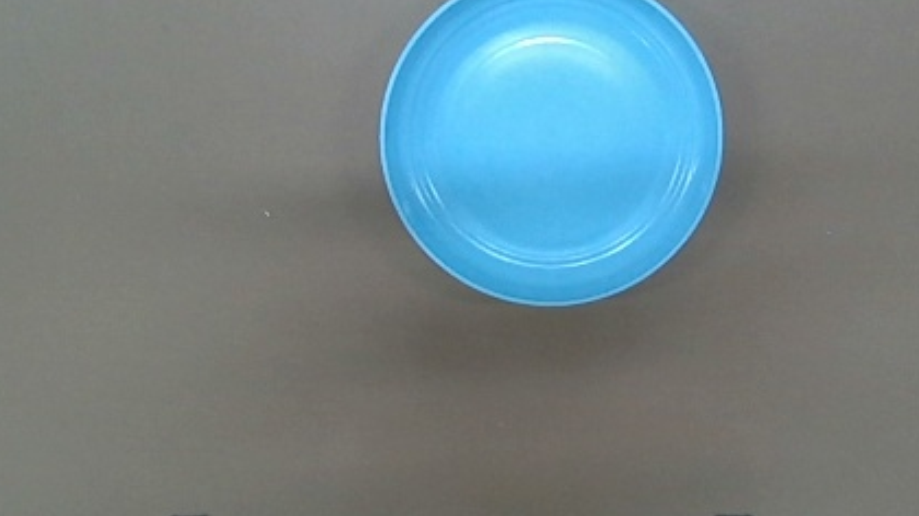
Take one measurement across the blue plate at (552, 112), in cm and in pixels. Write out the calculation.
Physical span ≈ 19.6 cm
Edges: (381, 136), (720, 136)
Apparent span = 720 - 381 = 339 px
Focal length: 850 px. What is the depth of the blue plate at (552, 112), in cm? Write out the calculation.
Depth = focal length · physical span / apparent span = 850 · 19.6 / 339 = 49.1 cm
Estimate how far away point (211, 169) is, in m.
0.52
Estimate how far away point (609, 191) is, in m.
0.51
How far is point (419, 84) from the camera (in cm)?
49.1
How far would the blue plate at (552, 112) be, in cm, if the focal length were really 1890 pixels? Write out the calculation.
Depth = focal length · physical span / apparent span = 1890 · 19.6 / 339 = 109.3 cm
